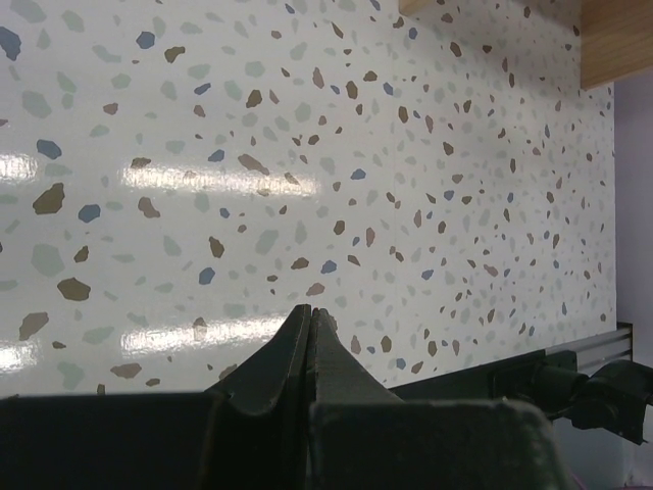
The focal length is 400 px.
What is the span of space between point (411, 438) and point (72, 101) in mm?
348

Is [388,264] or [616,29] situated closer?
[388,264]

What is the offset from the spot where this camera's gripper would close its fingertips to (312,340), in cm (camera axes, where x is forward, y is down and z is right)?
(-4.1, 0.0, 0.3)

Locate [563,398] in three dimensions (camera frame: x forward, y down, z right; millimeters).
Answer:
(506, 193, 297)

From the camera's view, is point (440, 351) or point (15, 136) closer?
point (15, 136)

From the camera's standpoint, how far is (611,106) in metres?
0.695

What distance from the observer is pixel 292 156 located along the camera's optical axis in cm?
38.0

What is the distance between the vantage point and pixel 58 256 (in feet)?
0.936

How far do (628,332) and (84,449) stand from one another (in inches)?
35.19

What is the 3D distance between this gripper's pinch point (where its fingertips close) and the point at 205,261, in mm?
216

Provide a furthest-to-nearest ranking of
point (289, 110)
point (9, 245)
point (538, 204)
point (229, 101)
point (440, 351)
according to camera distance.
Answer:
point (538, 204) > point (440, 351) > point (289, 110) > point (229, 101) > point (9, 245)

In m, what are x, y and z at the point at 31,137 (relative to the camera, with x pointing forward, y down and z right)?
(0.277, -0.078, -0.213)

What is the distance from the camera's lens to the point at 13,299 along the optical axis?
27.2 centimetres

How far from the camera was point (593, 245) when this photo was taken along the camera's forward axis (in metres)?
0.663

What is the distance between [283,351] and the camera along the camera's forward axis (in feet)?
0.325

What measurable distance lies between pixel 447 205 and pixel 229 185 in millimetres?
269

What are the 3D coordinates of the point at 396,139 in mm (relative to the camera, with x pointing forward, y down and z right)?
(445, -122, 71)

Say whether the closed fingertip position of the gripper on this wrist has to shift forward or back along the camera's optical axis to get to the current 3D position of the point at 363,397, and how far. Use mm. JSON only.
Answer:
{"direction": "back", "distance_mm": 114}

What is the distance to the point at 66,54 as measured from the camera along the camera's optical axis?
28.8 cm

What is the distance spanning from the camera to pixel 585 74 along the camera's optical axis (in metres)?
0.641

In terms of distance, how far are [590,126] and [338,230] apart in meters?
0.529

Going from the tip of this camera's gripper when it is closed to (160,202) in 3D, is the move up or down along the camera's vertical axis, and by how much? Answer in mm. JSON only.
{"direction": "up", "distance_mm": 61}

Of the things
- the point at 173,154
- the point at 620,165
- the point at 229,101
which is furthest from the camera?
the point at 620,165

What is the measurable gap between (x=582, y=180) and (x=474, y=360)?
0.367 m

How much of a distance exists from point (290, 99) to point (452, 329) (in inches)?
12.86

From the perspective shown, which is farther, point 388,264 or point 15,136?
point 388,264

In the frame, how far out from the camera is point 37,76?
0.915ft
